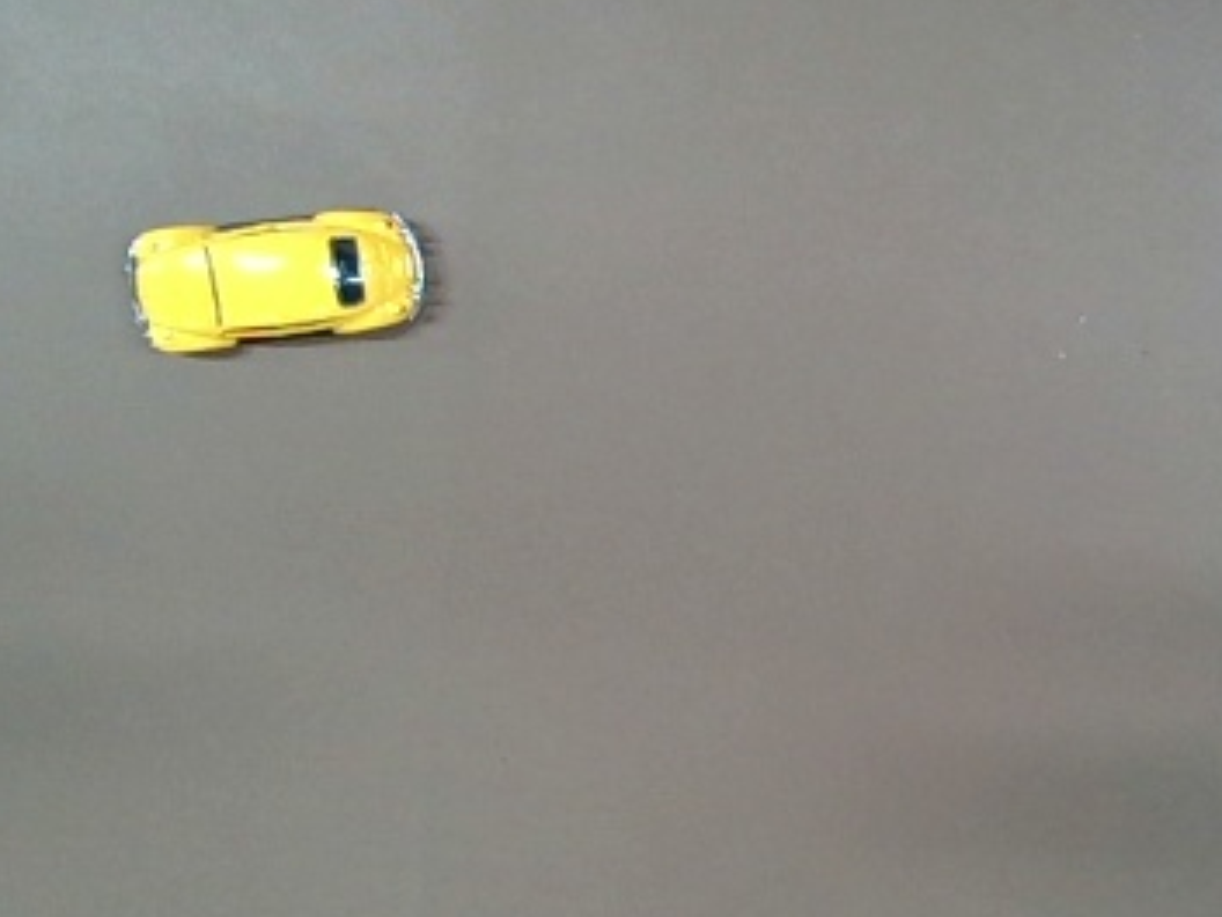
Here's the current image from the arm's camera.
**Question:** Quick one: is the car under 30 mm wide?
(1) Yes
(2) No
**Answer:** 2

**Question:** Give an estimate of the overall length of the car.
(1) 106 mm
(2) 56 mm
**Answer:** 1

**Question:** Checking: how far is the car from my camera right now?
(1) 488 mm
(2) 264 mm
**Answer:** 1

